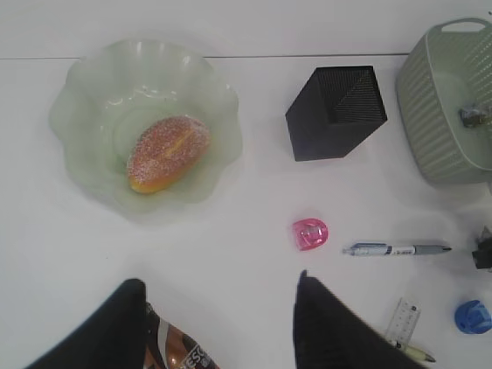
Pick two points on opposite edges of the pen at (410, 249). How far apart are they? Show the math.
Real size ≈ 14.2 cm
Endpoints: (343, 249), (451, 249)
Apparent size = 451 - 343 = 108 px
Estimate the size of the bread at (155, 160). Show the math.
Real size ≈ 11.0 cm
Endpoints: (130, 185), (198, 121)
Apparent size = √((198 - 130)² + (185 - 121)²) = 93 px
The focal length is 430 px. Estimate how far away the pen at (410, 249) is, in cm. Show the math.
Distance from the camera = focal length · real size / apparent size = 430 · 14.2 / 108 = 56.5 cm
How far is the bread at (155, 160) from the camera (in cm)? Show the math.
Distance from the camera = focal length · real size / apparent size = 430 · 11.0 / 93 = 50.9 cm
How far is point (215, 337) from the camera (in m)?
0.483
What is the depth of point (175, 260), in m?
0.502
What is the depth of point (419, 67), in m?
0.557
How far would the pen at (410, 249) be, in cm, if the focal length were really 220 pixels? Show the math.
Distance from the camera = focal length · real size / apparent size = 220 · 14.2 / 108 = 28.9 cm
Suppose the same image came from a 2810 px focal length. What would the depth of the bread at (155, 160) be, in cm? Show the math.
Distance from the camera = focal length · real size / apparent size = 2810 · 11.0 / 93 = 332.4 cm
